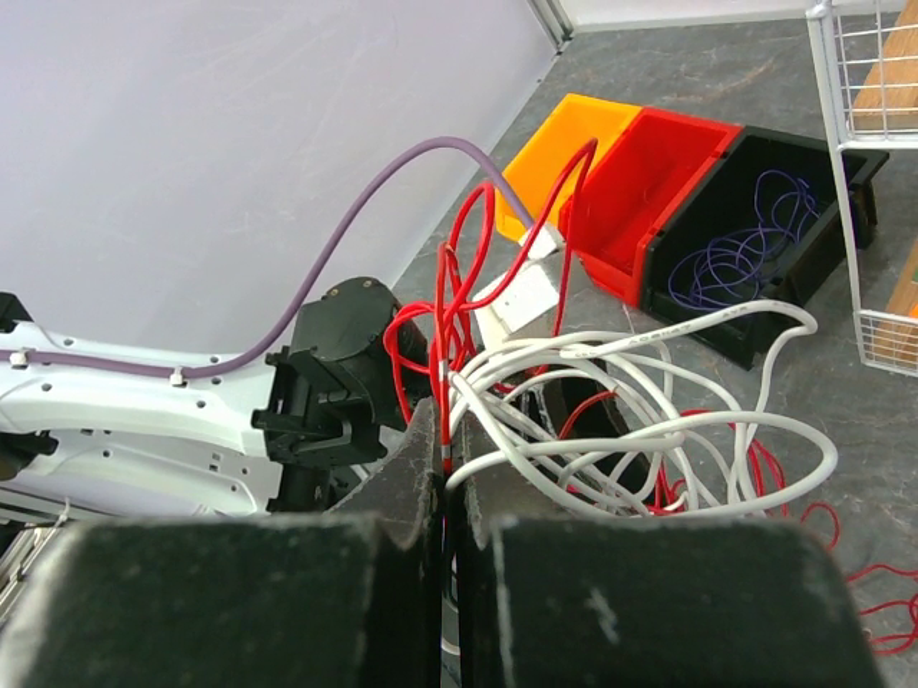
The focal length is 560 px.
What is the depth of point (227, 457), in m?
0.498
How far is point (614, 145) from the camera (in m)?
0.579
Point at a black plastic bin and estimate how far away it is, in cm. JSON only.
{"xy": [719, 208], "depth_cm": 50.5}
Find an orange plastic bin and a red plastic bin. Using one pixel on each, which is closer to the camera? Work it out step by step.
Orange plastic bin: pixel (581, 118), depth ≈ 67.1 cm
Red plastic bin: pixel (641, 179), depth ≈ 60.8 cm
Compare the depths: 60.8 < 67.1
Closer: red plastic bin
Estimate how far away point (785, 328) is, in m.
0.454
